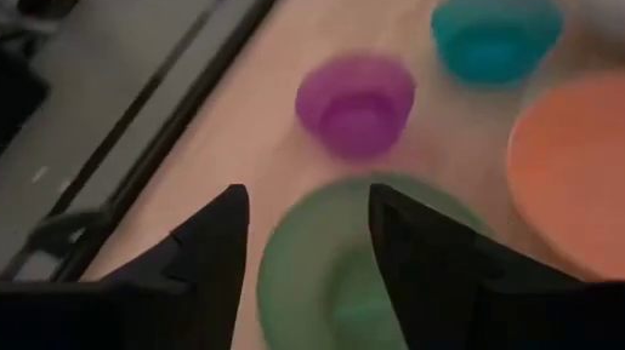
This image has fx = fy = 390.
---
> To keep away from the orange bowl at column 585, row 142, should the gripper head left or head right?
left
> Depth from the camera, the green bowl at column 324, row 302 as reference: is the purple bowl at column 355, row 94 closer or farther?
farther
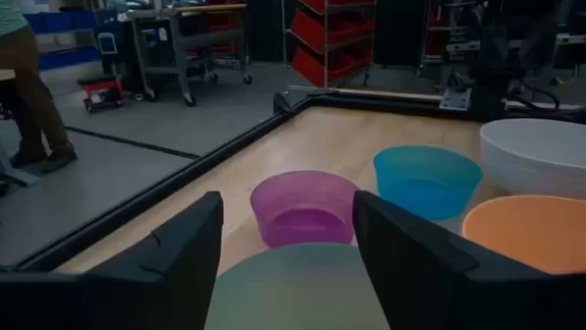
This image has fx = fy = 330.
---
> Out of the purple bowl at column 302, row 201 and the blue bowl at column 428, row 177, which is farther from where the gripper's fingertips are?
the blue bowl
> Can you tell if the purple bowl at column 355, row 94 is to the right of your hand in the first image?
yes
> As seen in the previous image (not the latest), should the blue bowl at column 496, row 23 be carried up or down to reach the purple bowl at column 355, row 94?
down
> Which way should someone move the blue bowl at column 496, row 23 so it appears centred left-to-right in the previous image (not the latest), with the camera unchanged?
left
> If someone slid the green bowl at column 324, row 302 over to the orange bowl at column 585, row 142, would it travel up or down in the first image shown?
up
